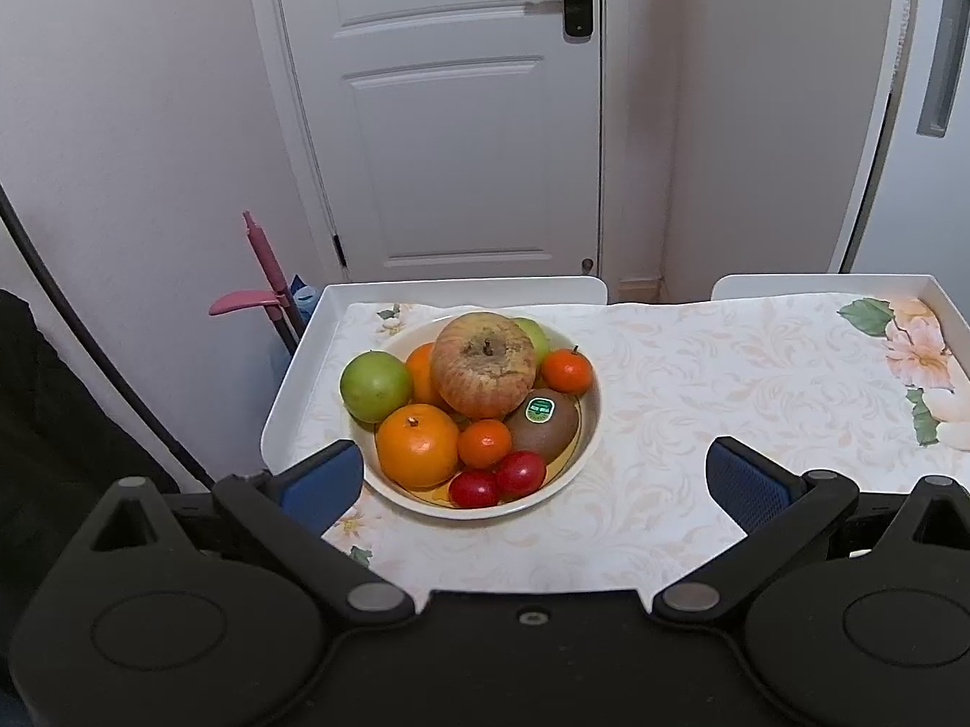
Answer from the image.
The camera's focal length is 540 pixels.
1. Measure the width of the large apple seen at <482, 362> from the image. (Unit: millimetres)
Around 70 mm across.
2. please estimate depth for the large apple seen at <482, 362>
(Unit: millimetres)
Approximately 341 mm.
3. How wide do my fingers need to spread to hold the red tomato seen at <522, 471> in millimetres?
Maybe 34 mm.
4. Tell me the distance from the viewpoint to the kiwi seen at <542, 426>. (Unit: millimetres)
It's 364 mm away.
